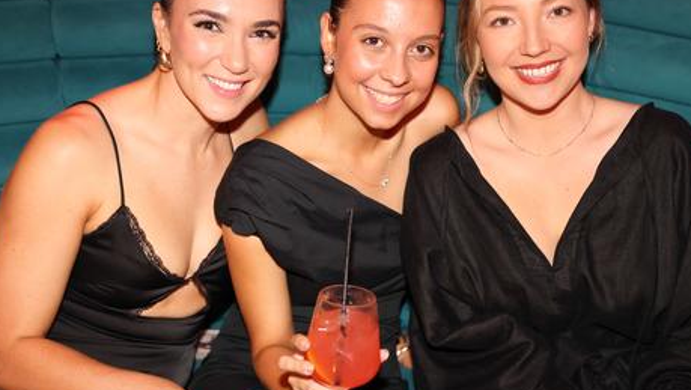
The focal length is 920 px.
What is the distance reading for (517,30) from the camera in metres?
2.30

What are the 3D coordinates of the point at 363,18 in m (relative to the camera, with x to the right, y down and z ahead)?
(0.05, -0.45, 2.34)

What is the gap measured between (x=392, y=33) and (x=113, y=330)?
42.9 inches

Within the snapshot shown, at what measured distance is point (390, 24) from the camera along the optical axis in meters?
2.31

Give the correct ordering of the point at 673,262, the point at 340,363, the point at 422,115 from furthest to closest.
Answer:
the point at 422,115 > the point at 673,262 > the point at 340,363

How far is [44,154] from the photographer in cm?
221

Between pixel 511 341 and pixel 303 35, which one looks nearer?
pixel 511 341

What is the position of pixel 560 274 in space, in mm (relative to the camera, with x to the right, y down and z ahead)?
(552, 205, 2336)

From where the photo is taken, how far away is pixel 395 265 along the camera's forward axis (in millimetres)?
2658

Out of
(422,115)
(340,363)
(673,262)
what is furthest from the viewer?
(422,115)

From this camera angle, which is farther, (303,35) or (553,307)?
(303,35)

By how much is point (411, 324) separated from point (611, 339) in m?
0.56

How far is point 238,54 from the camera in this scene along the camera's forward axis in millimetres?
2321

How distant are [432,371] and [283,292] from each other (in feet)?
1.50

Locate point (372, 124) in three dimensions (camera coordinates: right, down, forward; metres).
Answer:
(0.07, -0.19, 2.41)

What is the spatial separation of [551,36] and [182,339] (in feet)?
4.31

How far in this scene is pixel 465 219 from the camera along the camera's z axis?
2.40 m

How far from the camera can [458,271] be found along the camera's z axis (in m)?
2.39

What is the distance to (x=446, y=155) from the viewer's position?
2.45 meters

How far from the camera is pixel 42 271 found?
223 cm

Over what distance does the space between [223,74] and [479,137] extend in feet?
2.35

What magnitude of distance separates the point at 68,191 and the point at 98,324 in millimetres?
447
